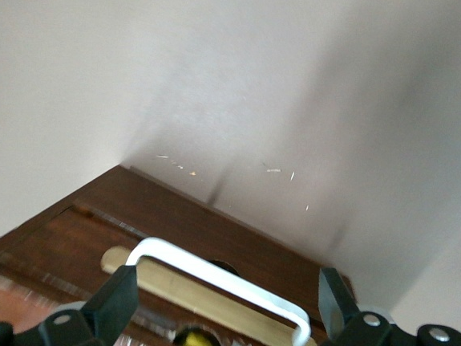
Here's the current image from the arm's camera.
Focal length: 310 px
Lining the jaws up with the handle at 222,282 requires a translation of 0.011 meters to the left and 0.048 meters down.
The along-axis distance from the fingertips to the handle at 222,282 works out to 0.085 meters.
